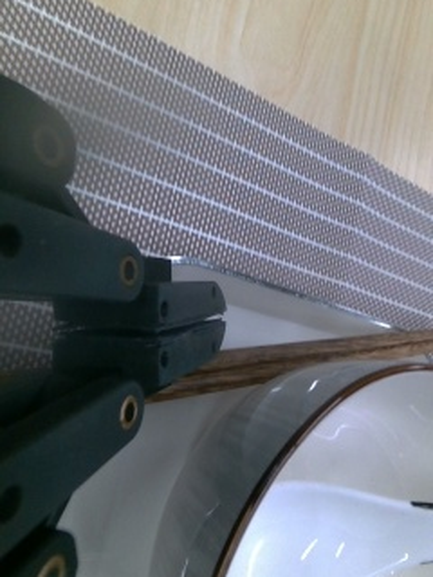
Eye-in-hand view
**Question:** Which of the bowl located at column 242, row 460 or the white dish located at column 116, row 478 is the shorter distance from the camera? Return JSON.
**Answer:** {"value": "bowl"}

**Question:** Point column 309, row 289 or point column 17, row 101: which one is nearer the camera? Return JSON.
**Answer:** {"value": "point column 17, row 101"}

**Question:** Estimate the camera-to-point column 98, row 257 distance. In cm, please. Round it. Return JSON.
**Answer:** {"value_cm": 6}

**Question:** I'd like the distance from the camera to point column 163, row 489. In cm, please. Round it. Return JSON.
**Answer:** {"value_cm": 13}

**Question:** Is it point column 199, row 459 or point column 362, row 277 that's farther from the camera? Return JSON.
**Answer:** {"value": "point column 362, row 277"}

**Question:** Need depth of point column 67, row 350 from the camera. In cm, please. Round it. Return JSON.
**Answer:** {"value_cm": 8}

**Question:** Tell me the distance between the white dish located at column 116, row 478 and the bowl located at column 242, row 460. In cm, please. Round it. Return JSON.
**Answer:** {"value_cm": 6}

